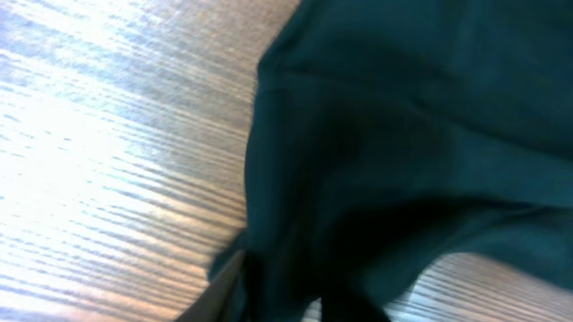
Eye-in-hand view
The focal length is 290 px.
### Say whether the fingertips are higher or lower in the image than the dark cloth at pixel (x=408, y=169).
lower

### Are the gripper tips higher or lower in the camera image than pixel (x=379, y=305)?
higher

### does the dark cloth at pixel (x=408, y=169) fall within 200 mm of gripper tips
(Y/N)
Y

